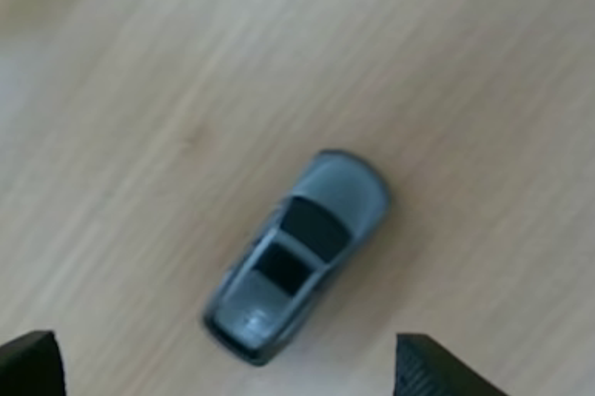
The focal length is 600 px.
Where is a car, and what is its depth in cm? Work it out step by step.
Pixel: (339, 201)
Endpoints: (226, 347), (368, 163)
Apparent size = √((368 - 226)² + (347 - 163)²) = 232 px
True size ≈ 6.8 cm
Distance from the camera = focal length × true size / apparent size = 600 × 6.8 / 232 = 17.6 cm
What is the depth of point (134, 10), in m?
0.20
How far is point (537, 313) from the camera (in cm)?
17.3
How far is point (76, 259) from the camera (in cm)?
20.0
